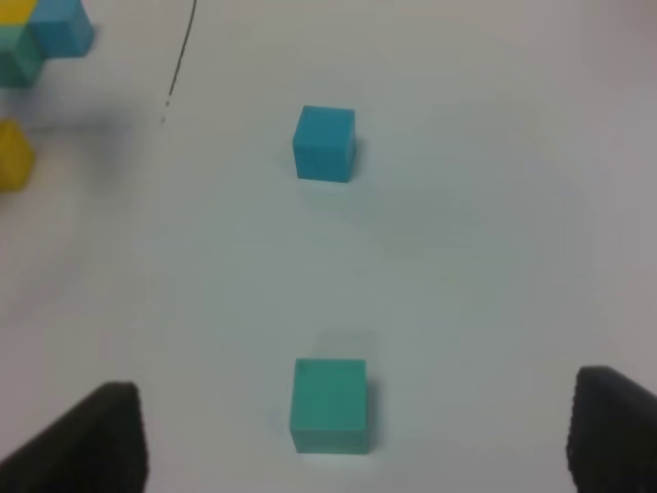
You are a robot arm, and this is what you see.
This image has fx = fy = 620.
[request] Determine whether the spot at (x=451, y=204) is located at a distance greater than 20 cm from the camera. True or false?
[reply] True
[request] The teal-green block @ (x=329, y=405) and the yellow block @ (x=12, y=155): which one is nearer to the camera?
[reply] The teal-green block
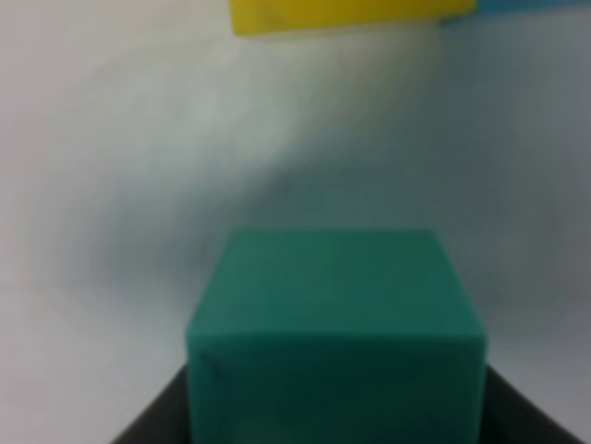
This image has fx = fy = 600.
[request] Determine whether the spot at (x=506, y=352) is located at a distance greater than 8 cm from the camera. True or false?
[reply] True
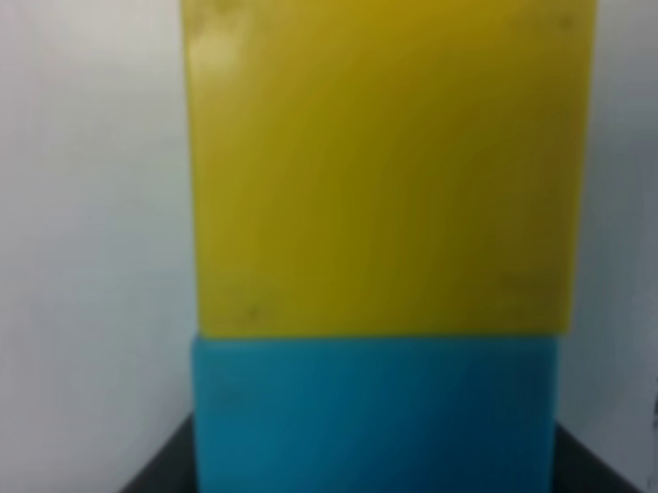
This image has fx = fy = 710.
[request] Determine whether the yellow cube @ (x=382, y=143) is located at a distance greater than 20 cm from the camera. True or false?
[reply] False
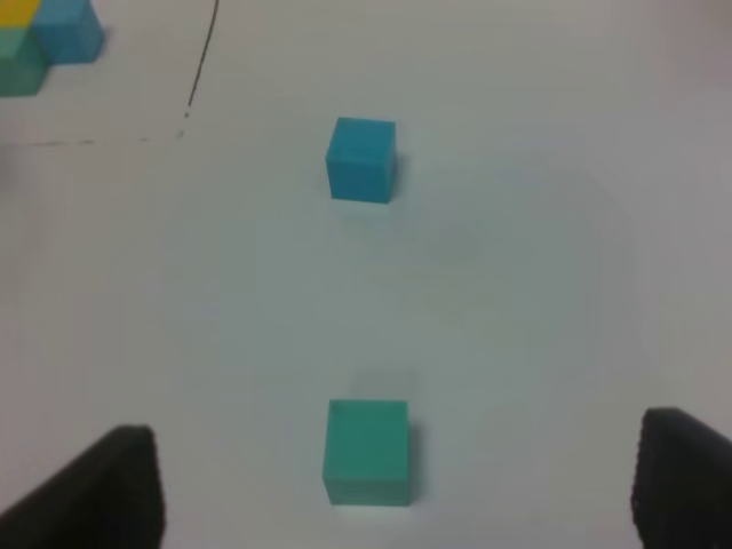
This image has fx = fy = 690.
[request] Determine whether the spot at (x=168, y=445) is located at a distance greater than 20 cm from the camera. True or false?
[reply] True
